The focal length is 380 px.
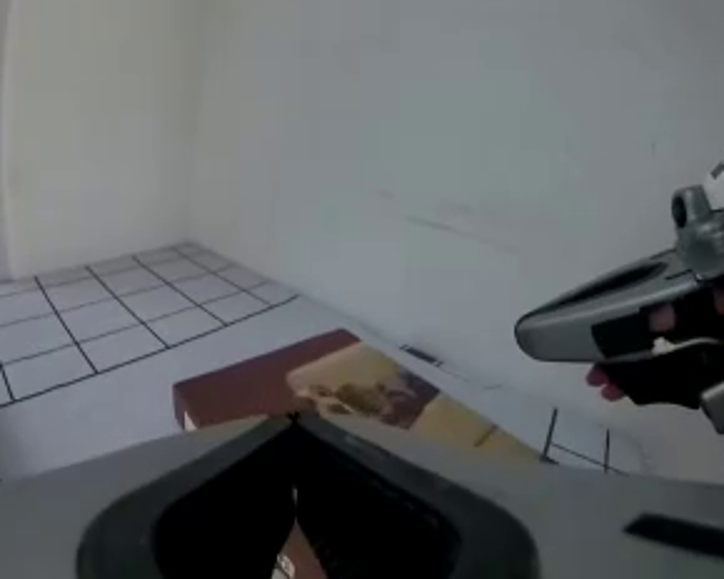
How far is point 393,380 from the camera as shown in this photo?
0.921 feet

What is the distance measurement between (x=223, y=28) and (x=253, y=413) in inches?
19.35

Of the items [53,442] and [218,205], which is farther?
[218,205]

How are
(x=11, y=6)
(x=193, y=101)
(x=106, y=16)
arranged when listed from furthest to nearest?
(x=193, y=101), (x=106, y=16), (x=11, y=6)

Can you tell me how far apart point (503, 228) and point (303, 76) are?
27.1cm

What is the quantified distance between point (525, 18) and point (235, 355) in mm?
387

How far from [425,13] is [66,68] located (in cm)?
39.6

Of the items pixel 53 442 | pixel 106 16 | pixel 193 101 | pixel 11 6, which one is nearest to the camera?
pixel 53 442

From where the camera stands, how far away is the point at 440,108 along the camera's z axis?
12.80 inches

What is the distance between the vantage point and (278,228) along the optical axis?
0.450 metres

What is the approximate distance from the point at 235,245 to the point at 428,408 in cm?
34.9

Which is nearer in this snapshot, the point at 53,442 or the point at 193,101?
the point at 53,442

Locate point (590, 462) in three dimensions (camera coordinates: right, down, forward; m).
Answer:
(0.182, 0.138, 0.278)

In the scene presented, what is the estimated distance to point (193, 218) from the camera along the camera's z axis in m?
0.526

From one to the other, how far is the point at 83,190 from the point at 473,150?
439mm

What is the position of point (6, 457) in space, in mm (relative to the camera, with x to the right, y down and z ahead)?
(-205, 113, 159)

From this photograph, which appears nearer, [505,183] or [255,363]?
[255,363]

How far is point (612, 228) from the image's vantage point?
285mm

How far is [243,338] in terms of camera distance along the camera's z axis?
0.349 meters

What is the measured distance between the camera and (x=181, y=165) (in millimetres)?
480

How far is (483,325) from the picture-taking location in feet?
1.170

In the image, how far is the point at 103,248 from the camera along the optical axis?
0.416 metres

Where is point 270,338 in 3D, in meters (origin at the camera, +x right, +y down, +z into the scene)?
(-0.087, 0.049, 0.360)
